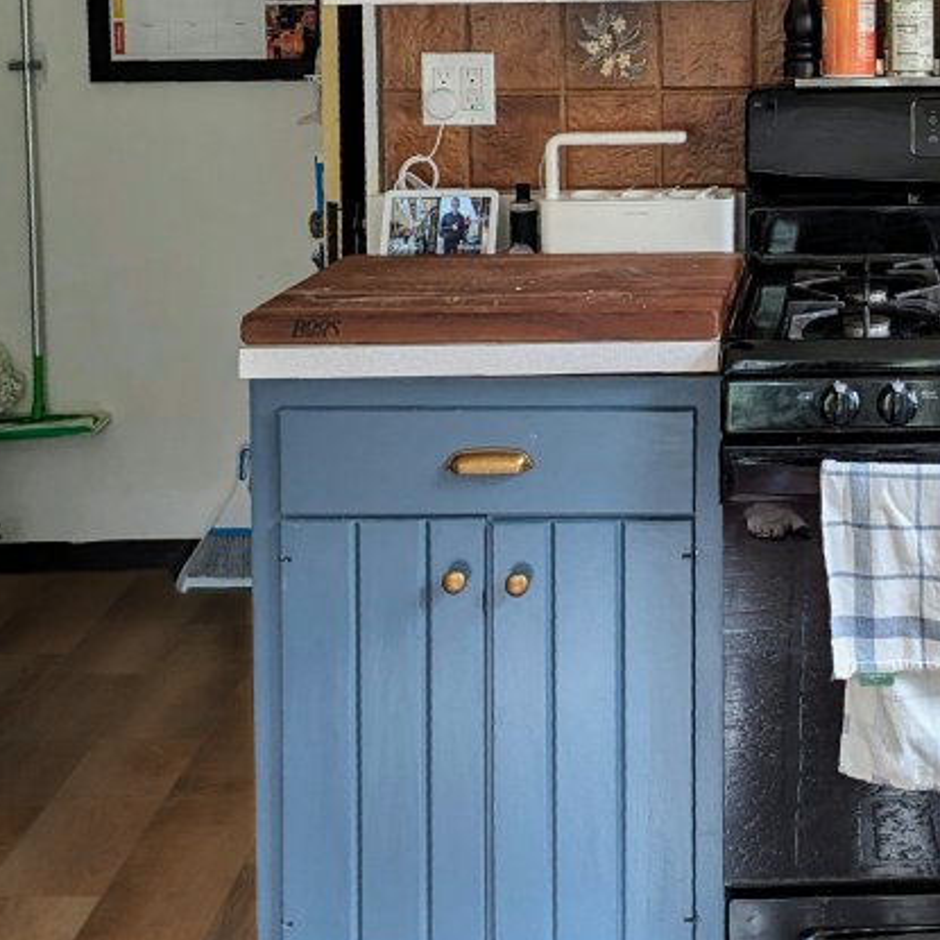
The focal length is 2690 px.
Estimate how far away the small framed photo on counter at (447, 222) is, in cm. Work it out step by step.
Edge pixels: (379, 222), (501, 220)
Real size ≈ 17.4 cm
Size in pixels = √((501 − 379)² + (222 − 220)²) = 122 px
Distance from the camera = focal length × real size ÷ size in pixels = 2690 × 17.4 ÷ 122 = 383.7 cm
